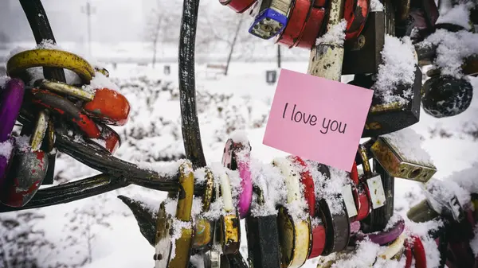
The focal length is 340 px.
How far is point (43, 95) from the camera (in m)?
0.208
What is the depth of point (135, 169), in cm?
24.6
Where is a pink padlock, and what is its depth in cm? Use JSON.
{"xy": [242, 165], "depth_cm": 27.1}
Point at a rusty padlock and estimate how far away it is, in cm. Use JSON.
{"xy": [94, 101], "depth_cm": 22.4}
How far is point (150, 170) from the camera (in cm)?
25.1
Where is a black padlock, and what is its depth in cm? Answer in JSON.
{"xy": [392, 110], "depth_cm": 29.4}
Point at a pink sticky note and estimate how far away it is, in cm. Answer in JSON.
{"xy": [317, 118], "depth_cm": 30.5}
